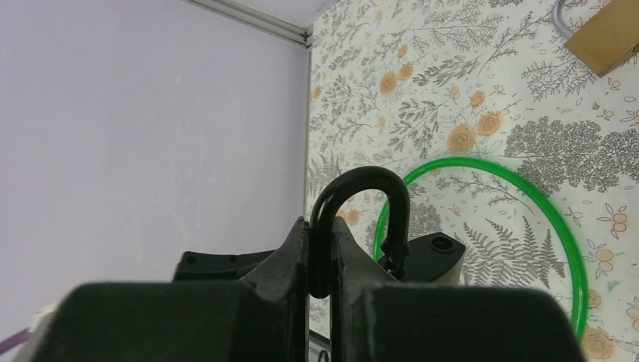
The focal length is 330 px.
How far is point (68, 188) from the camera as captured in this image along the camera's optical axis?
56.1cm

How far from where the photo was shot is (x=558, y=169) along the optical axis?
33.7 cm

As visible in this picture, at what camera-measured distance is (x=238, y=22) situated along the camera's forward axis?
0.77 m

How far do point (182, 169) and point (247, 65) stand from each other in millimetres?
292

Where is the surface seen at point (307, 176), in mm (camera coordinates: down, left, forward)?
(-18, 34, 741)

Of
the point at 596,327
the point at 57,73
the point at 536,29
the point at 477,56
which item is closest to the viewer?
the point at 596,327

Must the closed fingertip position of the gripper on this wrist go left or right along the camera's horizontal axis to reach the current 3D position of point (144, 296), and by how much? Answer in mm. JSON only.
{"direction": "left", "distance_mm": 18}

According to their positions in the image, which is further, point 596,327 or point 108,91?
point 108,91

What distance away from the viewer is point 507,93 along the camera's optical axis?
38.8 centimetres

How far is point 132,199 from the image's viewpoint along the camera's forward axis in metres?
0.62

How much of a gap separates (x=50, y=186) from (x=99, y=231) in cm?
10.6

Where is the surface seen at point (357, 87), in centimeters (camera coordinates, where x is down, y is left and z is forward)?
(-18.6, -6.7, 62.2)

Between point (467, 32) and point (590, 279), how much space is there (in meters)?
0.33

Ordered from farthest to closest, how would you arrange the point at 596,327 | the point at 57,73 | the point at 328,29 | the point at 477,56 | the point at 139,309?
the point at 328,29 → the point at 57,73 → the point at 477,56 → the point at 596,327 → the point at 139,309

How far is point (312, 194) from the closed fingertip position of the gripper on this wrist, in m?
0.57

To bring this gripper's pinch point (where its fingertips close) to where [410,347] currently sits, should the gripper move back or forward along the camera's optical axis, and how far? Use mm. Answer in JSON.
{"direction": "back", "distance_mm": 117}

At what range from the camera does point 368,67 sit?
1.976 ft

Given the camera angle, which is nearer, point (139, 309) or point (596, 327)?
point (139, 309)

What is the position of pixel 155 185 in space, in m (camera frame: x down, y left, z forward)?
(0.002, 0.330, 0.641)

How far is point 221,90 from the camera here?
0.73 metres

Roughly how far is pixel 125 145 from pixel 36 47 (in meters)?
0.21

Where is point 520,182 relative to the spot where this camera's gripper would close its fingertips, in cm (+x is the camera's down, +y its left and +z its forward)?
(-2.0, -22.0, 20.9)

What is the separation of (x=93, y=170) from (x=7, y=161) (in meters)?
0.11

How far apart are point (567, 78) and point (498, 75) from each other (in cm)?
7.7

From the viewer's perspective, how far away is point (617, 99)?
304 mm

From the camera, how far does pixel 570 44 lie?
327mm

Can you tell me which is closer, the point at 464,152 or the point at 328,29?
the point at 464,152
